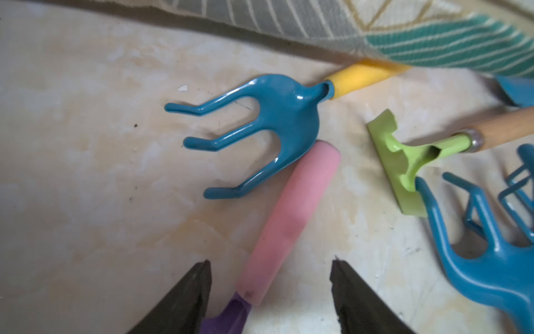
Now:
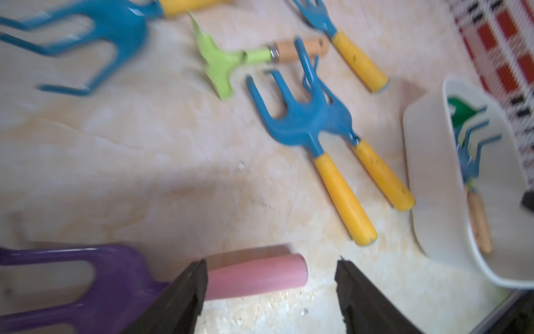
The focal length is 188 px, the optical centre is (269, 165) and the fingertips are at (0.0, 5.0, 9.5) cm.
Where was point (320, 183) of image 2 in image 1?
out of view
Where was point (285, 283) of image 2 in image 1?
out of view
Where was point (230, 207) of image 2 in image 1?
out of view
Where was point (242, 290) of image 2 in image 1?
out of view
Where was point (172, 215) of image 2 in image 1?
out of view
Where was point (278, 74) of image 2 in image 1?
[481, 194]
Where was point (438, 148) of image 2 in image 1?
out of view
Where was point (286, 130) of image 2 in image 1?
[477, 279]
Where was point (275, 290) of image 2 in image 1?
out of view
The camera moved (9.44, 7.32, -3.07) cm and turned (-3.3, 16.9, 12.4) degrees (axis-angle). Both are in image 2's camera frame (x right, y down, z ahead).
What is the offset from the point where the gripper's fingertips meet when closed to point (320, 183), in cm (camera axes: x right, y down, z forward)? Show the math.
In image 1: out of view, so can't triangulate
Estimated depth ≈ 21.9 cm
Right of the camera = (x - centre x) × depth / focal length = (320 - 269) × 21.9 / 188 = 5.9 cm
Down from the camera = (y - centre y) × depth / focal length = (183 - 165) × 21.9 / 188 = 2.1 cm
From the fingertips = (right, down, depth) - fingertips = (5.9, 2.1, 21.9) - (0.0, 5.0, 9.5) = (5.9, -2.9, 12.4) cm
Between the fingers? no
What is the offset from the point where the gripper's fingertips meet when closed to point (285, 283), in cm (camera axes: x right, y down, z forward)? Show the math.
In image 1: out of view, so can't triangulate
Estimated depth ≈ 15.5 cm
Right of the camera ≈ 1.3 cm
Down from the camera ≈ 9.2 cm
From the fingertips = (right, down, depth) - fingertips = (1.3, 9.2, 15.5) - (0.0, 5.0, 9.5) = (1.3, 4.2, 6.0) cm
Between the fingers? no
